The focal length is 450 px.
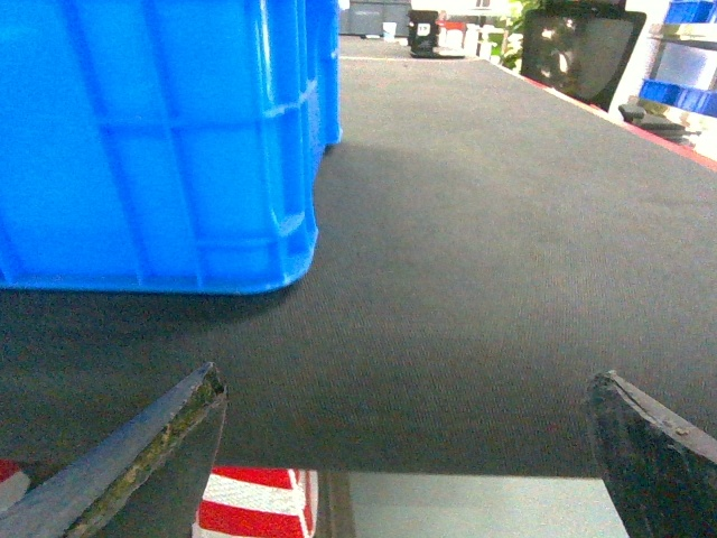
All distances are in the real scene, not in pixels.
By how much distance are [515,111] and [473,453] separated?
661 mm

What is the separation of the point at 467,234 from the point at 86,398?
23.8 centimetres

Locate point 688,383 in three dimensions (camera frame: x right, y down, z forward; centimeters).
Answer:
(14.5, 4.8, 20.2)

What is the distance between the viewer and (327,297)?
0.238 m

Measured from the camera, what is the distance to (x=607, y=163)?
0.478 m

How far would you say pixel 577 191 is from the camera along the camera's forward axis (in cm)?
39.7

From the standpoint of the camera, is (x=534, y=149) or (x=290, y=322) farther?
(x=534, y=149)

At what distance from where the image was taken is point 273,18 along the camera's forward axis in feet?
0.582

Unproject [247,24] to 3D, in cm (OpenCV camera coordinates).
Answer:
(-4.4, -9.3, 16.3)

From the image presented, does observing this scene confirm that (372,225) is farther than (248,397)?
Yes

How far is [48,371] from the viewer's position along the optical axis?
198 mm

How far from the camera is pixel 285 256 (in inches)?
9.14

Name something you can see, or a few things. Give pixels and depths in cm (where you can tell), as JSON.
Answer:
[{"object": "blue crate", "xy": [158, 135], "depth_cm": 18.3}, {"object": "dark monitor", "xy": [577, 50]}]

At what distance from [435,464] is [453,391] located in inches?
1.23

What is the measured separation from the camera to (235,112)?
0.180 meters

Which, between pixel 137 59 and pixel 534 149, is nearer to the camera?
pixel 137 59

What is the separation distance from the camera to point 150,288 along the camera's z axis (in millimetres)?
223

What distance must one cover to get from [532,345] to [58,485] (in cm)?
19.5
